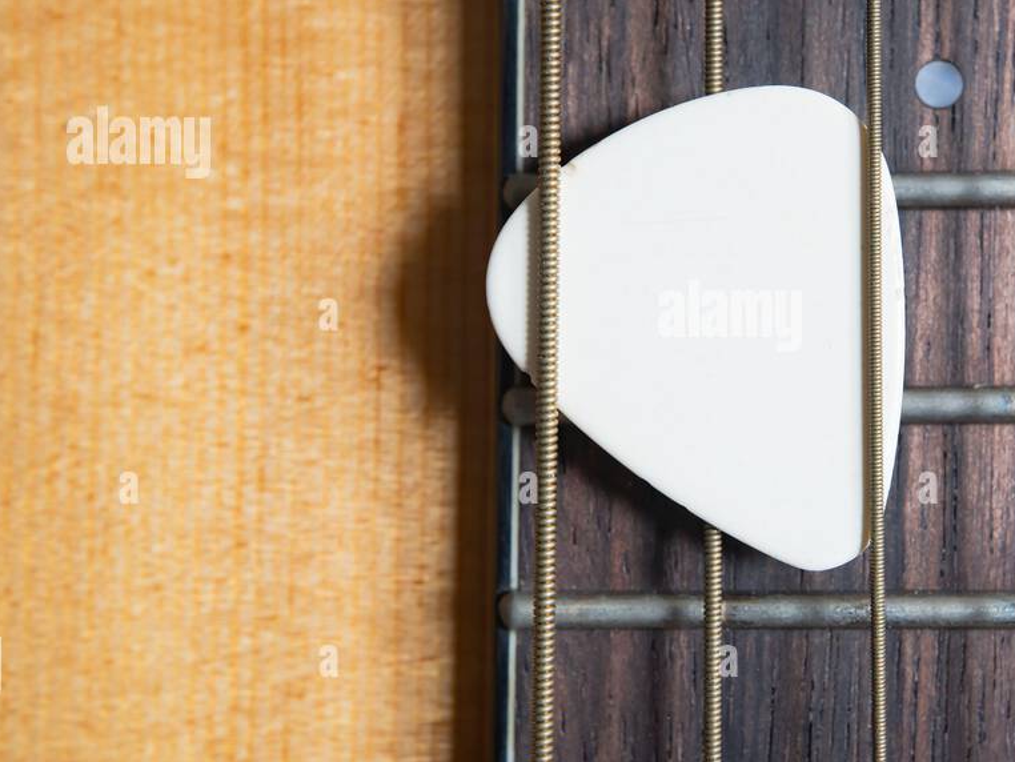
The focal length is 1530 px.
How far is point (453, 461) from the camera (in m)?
0.101
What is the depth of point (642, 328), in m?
0.091
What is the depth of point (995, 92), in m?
0.096
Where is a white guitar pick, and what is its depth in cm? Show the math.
Position in the image: (723, 312)
Endpoints: (665, 111), (799, 565)
Size in pixels = √((799 − 665)² + (565 − 111)²) = 473 px
Real size ≈ 2.8 cm
Depth = focal length × real size / size in pixels = 1530 × 2.8 / 473 = 9.1 cm
